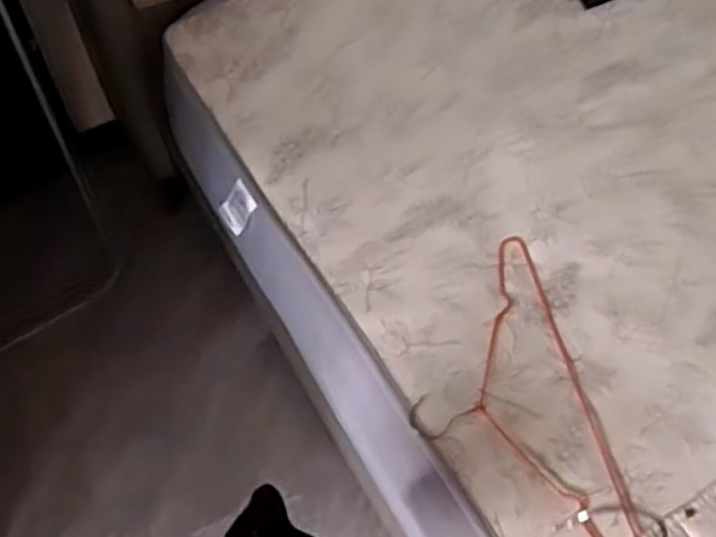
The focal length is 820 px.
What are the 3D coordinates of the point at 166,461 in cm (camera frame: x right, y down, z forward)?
(-29.6, 29.7, 134.3)

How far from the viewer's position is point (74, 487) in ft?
4.30

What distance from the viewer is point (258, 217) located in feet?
3.30

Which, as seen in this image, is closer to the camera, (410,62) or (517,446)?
(517,446)

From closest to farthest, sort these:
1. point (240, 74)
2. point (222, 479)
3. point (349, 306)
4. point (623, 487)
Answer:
1. point (623, 487)
2. point (349, 306)
3. point (240, 74)
4. point (222, 479)

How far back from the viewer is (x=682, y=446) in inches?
34.59

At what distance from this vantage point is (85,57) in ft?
4.50

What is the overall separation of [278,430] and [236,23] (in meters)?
0.63

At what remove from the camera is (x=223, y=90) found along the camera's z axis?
106.6 cm

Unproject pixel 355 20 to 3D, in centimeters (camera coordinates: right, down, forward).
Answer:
(-0.3, -34.0, 110.1)

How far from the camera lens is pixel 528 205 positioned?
991 mm

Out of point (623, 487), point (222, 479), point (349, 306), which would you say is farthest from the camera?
point (222, 479)

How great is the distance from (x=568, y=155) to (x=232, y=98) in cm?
43.9

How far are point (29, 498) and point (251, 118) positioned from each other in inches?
26.51

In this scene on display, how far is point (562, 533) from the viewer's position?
830 millimetres

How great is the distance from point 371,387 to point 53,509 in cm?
63.9

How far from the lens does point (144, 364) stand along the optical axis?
4.442 feet

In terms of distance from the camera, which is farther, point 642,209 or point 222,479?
point 222,479

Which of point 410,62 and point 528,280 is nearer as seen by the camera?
point 528,280

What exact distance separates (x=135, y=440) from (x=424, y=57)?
0.75 m

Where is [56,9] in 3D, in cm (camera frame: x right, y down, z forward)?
(-47.0, -40.6, 128.9)

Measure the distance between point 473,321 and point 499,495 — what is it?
0.634 ft

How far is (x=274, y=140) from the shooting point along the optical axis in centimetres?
102.9
